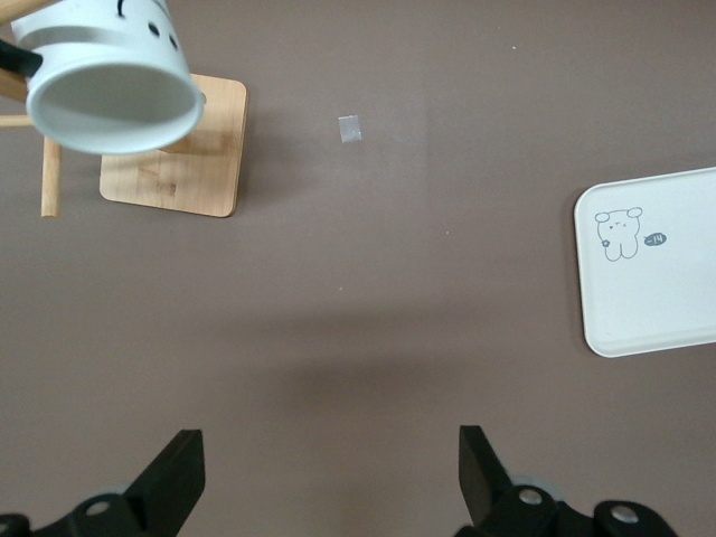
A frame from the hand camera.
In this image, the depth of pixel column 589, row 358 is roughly 0.554 meters.
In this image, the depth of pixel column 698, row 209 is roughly 0.533 meters.
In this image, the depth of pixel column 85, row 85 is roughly 0.241 meters.
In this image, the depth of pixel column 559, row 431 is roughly 0.565 meters.
